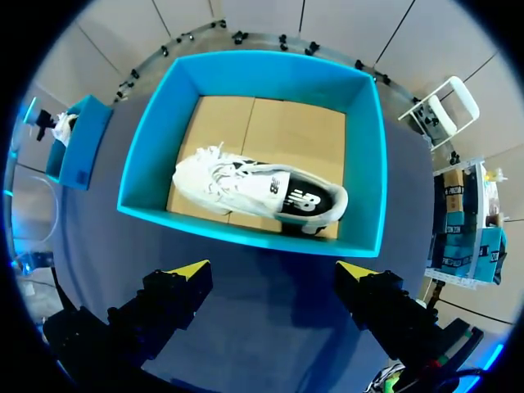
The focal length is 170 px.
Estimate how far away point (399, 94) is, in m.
1.270
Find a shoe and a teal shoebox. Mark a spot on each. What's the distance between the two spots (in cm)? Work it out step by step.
Shoe: at (223, 182), depth ≈ 23.7 cm
Teal shoebox: at (260, 74), depth ≈ 26.5 cm
Offset across the image ≈ 22.2 cm
Depth offset = 26.5 − 23.7 = 2.8 cm
Straight-line distance = √(offset across the image² + depth offset²) = √(22.2² + 2.8²) = 22.4 cm
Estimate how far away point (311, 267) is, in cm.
31.3
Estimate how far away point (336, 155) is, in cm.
33.2
